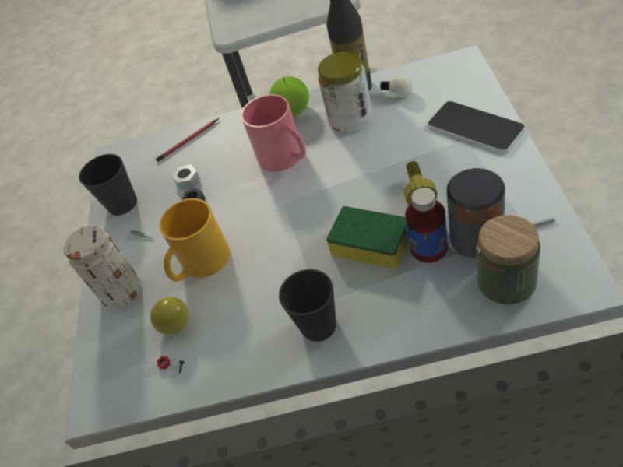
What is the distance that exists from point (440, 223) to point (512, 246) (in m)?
0.110

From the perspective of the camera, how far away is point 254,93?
2.422 m

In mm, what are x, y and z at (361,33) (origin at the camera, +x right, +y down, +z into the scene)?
(85, -340, 1092)

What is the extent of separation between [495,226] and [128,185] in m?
0.609

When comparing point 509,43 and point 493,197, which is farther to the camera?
point 509,43

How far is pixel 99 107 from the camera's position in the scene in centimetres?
257.4

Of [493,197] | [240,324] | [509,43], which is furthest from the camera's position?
[509,43]

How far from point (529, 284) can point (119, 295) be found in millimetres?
576

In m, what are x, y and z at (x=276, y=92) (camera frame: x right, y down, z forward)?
(-0.062, -0.249, 1.133)

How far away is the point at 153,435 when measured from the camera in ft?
5.265

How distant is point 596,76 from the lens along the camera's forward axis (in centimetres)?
209.4

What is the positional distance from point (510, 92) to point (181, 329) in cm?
160.9

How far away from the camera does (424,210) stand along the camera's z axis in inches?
33.08

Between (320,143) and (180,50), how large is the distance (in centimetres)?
181.1

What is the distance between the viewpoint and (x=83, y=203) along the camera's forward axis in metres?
2.222

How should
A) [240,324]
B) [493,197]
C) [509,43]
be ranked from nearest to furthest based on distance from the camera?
[493,197] → [240,324] → [509,43]

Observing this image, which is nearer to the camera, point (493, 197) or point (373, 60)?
point (493, 197)

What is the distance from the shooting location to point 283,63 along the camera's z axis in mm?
2506

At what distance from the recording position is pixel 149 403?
85.6 centimetres

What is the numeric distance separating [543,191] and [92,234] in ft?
2.147

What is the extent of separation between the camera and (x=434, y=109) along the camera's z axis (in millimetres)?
1109

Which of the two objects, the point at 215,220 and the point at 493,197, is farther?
the point at 215,220

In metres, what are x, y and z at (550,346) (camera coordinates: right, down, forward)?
(0.572, 0.271, 1.536)
